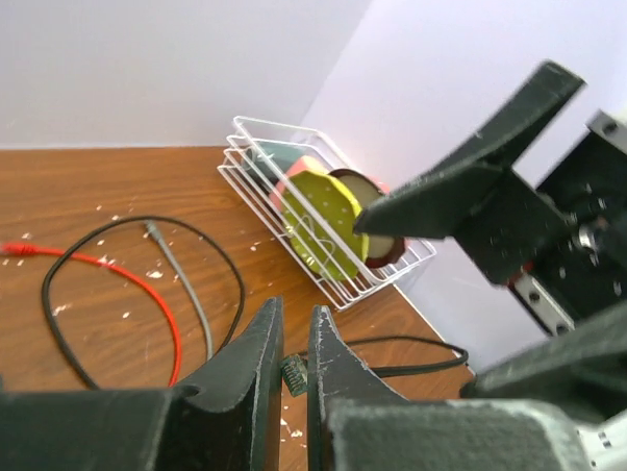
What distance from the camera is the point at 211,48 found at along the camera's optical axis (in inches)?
27.05

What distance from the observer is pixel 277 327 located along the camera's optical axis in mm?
120

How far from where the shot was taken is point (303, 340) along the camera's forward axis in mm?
614

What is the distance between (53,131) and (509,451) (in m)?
0.726

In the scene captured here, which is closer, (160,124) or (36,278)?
(36,278)

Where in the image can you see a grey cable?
(186, 282)

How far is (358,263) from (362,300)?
0.528ft

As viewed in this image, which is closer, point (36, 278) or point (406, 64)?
point (36, 278)

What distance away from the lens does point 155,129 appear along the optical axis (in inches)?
28.94

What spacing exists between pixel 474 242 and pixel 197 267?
0.468 m

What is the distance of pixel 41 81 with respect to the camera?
549 millimetres

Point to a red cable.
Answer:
[127,274]

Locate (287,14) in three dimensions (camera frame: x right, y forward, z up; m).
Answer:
(-0.046, 0.738, 0.400)

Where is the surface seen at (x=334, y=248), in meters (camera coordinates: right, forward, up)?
(0.035, 0.656, -0.021)

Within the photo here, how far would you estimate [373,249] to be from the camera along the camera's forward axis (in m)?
0.725

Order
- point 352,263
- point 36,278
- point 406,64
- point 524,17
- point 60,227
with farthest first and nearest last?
point 406,64 > point 524,17 > point 352,263 > point 60,227 > point 36,278

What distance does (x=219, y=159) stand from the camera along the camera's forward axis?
32.90 inches

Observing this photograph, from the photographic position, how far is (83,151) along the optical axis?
65.0 centimetres

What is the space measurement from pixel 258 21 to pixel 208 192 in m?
0.310
